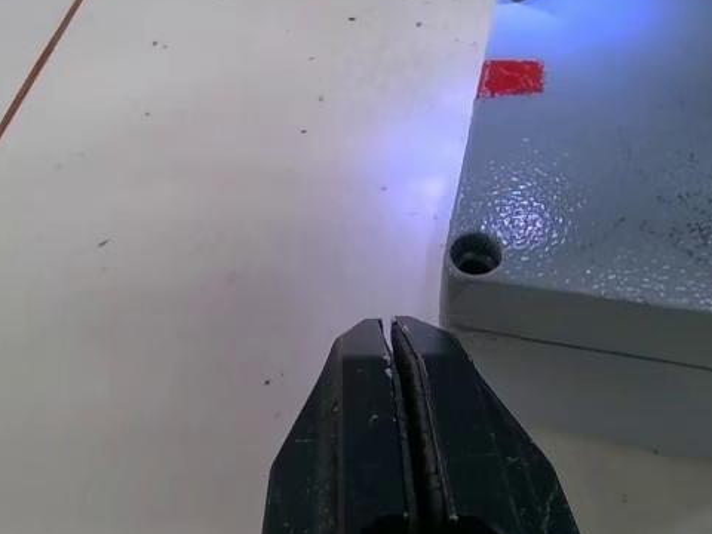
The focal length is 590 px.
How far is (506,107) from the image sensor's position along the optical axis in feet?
0.345

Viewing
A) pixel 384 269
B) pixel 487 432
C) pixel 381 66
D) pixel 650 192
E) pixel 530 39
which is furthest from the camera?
pixel 381 66

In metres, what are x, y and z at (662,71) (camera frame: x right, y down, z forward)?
(0.054, -0.034, 0.105)

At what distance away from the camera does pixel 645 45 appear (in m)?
0.109

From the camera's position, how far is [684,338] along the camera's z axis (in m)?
0.086

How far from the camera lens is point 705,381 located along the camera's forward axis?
0.312ft

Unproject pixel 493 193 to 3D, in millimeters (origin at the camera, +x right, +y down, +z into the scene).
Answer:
(22, -12, 95)

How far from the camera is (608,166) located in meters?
0.096

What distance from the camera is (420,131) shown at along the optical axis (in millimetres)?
182

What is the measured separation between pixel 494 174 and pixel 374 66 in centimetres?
11.8

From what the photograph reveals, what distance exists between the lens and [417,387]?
75 millimetres

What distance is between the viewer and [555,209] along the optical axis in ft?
0.304

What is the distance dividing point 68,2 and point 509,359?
0.248 metres

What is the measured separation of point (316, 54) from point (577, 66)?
0.396 feet

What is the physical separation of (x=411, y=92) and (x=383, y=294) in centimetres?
7.5

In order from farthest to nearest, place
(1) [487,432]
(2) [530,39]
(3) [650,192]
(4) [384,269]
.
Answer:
(4) [384,269], (2) [530,39], (3) [650,192], (1) [487,432]

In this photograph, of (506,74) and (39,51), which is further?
(39,51)

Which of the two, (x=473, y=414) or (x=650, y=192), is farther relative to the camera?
(x=650, y=192)

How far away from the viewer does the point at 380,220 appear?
0.550 ft

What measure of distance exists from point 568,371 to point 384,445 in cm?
5.0

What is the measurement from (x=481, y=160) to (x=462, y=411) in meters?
0.047

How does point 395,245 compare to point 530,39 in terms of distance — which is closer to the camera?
point 530,39

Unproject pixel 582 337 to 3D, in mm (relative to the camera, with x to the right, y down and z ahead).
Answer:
(35, 11, 92)
